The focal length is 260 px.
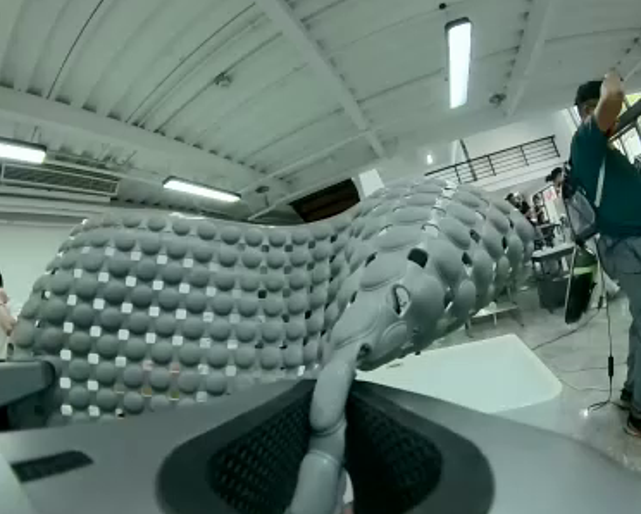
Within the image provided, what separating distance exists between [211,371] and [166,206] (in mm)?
4452

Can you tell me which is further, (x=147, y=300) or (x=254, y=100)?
(x=254, y=100)

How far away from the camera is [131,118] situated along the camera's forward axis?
1879 millimetres

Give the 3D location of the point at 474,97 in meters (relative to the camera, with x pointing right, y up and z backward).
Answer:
(1.949, 2.048, -2.705)

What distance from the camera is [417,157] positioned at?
3.65 meters

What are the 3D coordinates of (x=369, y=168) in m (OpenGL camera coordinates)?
(0.762, 1.394, -3.910)

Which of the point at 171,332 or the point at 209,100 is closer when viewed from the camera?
the point at 171,332

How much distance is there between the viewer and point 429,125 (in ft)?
10.87

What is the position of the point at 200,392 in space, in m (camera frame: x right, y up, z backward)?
(-0.126, -0.141, -0.244)

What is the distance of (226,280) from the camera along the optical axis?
0.930ft

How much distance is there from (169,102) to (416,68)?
7.489 ft

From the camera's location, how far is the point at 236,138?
272.8cm

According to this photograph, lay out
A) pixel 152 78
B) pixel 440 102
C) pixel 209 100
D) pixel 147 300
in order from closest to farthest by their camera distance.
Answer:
pixel 147 300, pixel 152 78, pixel 209 100, pixel 440 102

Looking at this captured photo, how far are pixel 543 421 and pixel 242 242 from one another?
1.07m

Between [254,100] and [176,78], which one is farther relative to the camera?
[254,100]

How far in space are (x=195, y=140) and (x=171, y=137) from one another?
10.50 inches

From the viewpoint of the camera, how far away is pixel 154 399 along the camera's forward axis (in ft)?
0.74

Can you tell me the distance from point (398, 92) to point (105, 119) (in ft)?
9.31

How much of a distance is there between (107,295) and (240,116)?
264.1 cm

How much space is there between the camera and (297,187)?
4.30 m

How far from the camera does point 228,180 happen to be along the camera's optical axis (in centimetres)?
358.4

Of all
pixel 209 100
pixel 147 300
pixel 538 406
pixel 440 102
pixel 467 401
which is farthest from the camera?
pixel 440 102

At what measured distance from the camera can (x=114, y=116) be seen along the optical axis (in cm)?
176.8
